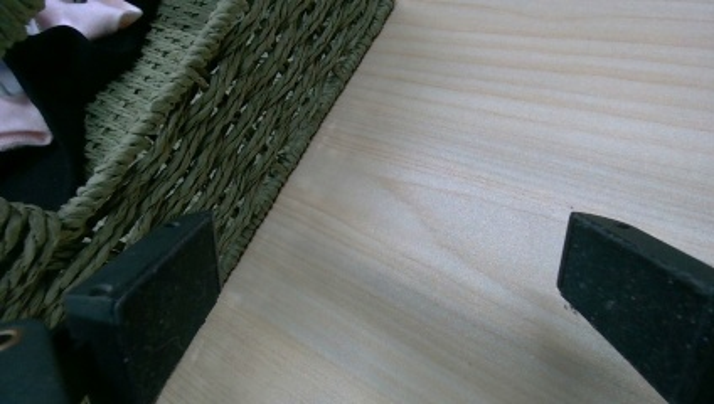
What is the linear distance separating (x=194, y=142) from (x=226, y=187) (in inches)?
1.02

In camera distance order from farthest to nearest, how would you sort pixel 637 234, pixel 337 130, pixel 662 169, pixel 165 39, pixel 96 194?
pixel 165 39
pixel 337 130
pixel 662 169
pixel 96 194
pixel 637 234

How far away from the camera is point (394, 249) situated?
0.449ft

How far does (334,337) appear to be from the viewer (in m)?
0.131

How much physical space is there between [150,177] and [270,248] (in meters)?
0.059

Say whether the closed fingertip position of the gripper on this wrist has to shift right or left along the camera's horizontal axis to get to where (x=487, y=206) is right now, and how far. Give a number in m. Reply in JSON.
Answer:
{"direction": "right", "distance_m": 0.039}

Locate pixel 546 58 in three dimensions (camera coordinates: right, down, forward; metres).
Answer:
(0.078, -0.059, 0.148)

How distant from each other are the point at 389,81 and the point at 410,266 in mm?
87

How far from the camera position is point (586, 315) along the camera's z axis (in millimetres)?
82

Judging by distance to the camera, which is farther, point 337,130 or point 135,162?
point 337,130

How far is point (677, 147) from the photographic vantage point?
0.120 metres

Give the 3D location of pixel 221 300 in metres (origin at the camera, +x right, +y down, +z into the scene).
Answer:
(-0.056, 0.041, 0.151)

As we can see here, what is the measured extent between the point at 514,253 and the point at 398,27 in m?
0.123

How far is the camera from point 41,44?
0.681 ft

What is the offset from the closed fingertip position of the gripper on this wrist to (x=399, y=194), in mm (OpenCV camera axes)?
(8, -9, 33)

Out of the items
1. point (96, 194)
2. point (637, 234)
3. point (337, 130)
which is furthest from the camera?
point (337, 130)

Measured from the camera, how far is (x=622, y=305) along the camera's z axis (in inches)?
2.84

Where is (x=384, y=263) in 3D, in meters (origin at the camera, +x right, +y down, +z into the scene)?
(0.011, 0.023, 0.136)

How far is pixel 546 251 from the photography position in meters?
0.120

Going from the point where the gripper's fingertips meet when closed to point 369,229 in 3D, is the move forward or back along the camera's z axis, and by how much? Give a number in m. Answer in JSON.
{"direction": "forward", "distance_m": 0.031}

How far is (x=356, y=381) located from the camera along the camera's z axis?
0.404 feet

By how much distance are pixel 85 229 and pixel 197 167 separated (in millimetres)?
36

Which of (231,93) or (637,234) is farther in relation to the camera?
(231,93)

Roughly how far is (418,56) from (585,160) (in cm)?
8.5

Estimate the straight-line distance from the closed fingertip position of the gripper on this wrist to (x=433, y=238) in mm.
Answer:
30

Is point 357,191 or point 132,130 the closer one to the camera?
point 132,130

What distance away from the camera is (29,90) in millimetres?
204
